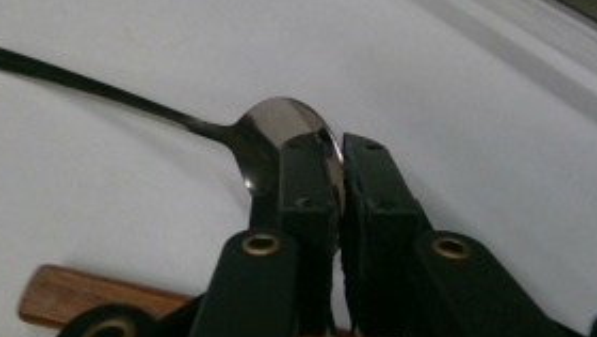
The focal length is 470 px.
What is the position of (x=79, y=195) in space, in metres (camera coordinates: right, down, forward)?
(-0.072, 0.009, 0.152)

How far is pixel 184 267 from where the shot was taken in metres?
0.135

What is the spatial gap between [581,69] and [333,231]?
0.389 feet

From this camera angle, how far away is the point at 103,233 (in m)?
0.144

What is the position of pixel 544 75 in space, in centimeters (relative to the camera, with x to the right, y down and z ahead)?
(7.9, -3.0, 14.9)

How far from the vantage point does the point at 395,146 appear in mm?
146

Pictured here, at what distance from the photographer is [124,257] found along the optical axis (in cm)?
13.9

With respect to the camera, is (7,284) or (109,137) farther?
(109,137)

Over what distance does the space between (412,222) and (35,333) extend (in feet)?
0.381

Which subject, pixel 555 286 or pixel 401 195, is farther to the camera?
pixel 555 286

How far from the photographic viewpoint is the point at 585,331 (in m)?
0.116

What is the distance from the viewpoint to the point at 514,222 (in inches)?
5.14

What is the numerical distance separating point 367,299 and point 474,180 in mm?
74

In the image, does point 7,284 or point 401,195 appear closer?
point 401,195

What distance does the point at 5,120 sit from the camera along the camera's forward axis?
0.564 ft

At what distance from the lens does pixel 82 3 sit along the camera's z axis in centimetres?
19.7

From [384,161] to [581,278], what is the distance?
0.232 feet

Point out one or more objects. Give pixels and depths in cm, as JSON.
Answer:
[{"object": "spoon", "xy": [276, 129], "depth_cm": 13.6}]
